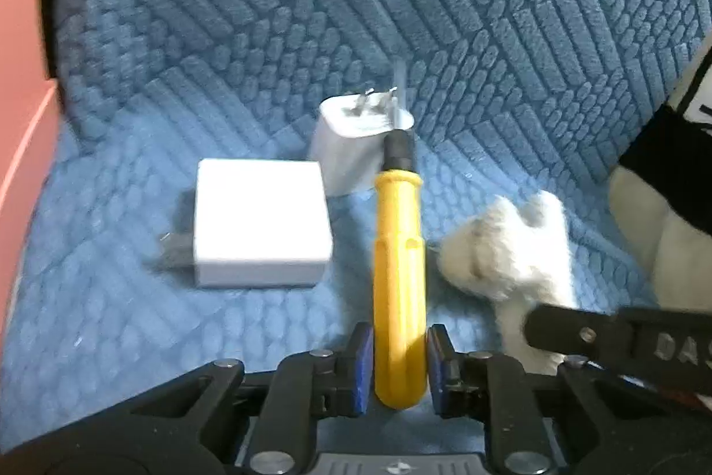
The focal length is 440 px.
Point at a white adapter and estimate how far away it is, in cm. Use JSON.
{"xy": [262, 229], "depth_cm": 16.6}
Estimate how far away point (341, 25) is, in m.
0.191
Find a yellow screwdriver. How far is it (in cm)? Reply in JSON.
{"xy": [400, 377], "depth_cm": 14.8}
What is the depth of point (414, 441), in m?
0.163
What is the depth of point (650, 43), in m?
0.218
